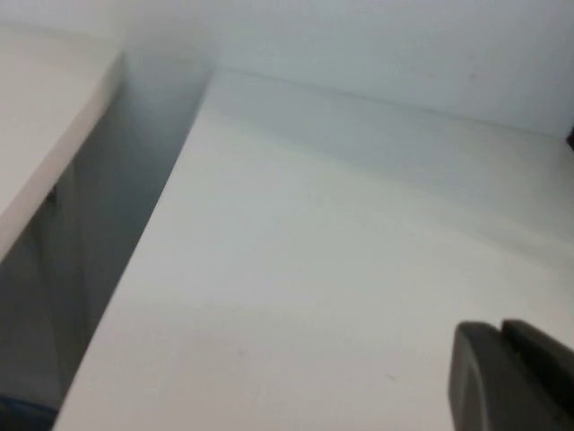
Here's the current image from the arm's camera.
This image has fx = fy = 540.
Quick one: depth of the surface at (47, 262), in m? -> about 0.644 metres
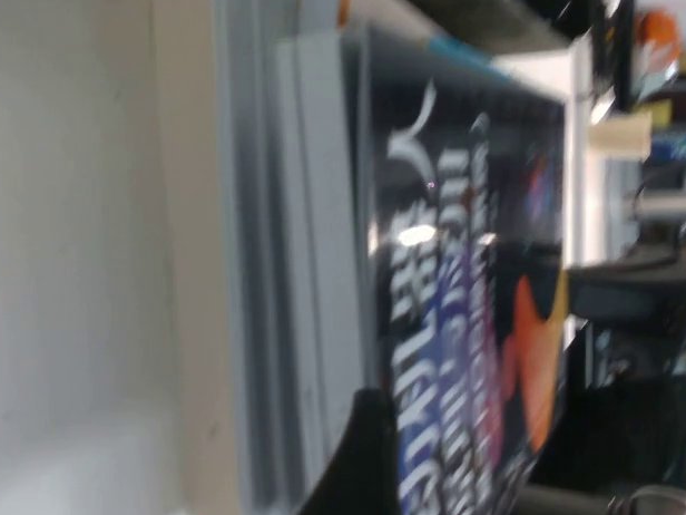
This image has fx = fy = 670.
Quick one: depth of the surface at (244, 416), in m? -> about 0.206 metres
